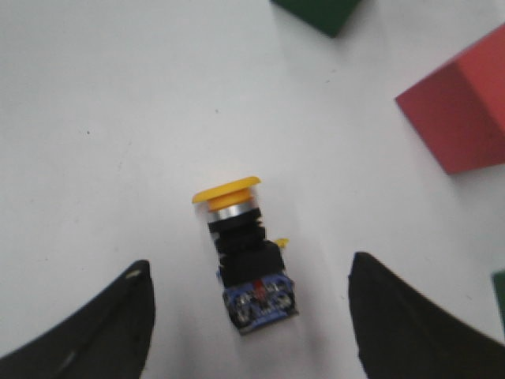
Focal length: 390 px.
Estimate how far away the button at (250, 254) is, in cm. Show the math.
True size ~ 7.6 cm
Endpoints: (228, 182), (272, 322)
Size in the image = sqrt((272 - 228)**2 + (322 - 182)**2) = 147 px
Distance from the camera = focal length * true size / size in the image = 390 * 7.6 / 147 = 20.2 cm
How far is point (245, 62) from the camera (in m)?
0.239
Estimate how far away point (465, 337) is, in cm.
7.2
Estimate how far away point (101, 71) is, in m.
0.228
